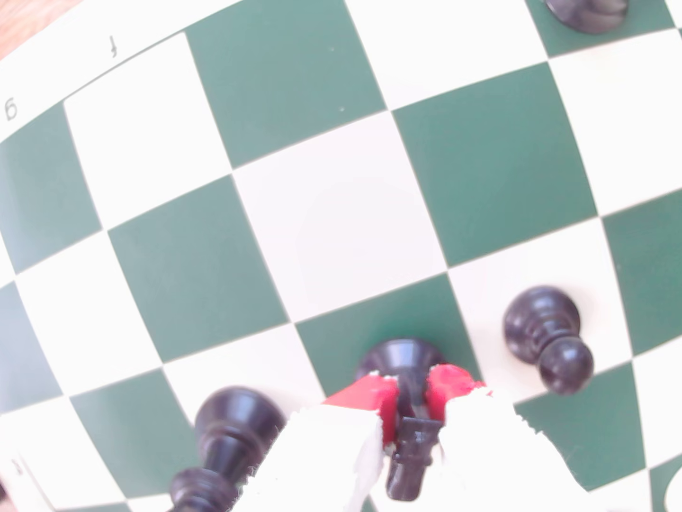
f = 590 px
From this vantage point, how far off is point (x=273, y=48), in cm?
12.1 centimeters
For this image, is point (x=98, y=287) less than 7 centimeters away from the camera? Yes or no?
no
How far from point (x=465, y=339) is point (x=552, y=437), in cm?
3.7 centimeters
